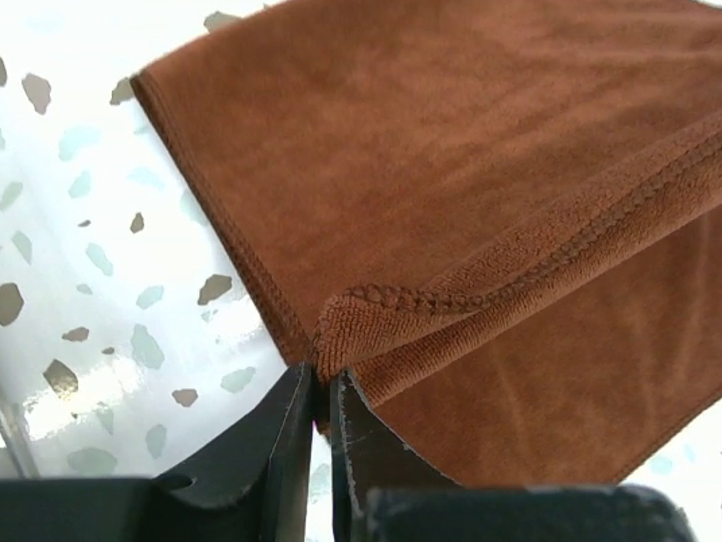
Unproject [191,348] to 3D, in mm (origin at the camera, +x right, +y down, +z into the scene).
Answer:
(-79, 36, 243)

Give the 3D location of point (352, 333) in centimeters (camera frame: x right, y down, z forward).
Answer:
(-0.2, 1.7, 14.4)

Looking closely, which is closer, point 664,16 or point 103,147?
point 103,147

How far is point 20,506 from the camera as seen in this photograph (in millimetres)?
31

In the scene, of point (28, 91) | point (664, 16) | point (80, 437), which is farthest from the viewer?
point (664, 16)

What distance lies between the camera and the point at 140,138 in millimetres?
255

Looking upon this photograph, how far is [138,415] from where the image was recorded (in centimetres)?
23.3

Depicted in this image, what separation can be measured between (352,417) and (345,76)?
0.222m

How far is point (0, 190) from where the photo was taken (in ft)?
0.774

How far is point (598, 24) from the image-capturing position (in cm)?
30.2

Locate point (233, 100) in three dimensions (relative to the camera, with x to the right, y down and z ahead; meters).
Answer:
(-0.064, -0.086, 0.265)

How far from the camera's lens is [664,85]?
26.4 cm

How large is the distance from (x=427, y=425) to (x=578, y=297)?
0.367 ft

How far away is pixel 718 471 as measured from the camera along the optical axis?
29.8cm

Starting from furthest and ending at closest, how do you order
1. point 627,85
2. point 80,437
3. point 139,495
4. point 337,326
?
point 627,85 → point 80,437 → point 337,326 → point 139,495

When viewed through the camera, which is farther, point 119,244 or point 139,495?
point 119,244

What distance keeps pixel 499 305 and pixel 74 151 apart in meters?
0.207

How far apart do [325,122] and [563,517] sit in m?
0.260

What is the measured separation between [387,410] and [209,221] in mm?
126

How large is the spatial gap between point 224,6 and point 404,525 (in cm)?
29.9

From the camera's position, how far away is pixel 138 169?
252 mm

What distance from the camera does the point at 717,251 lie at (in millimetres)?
317
